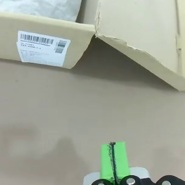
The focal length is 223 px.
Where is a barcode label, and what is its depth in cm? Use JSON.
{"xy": [43, 46], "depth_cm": 21.7}
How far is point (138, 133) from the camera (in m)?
0.306
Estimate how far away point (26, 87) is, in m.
0.280
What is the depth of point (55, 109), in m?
0.285
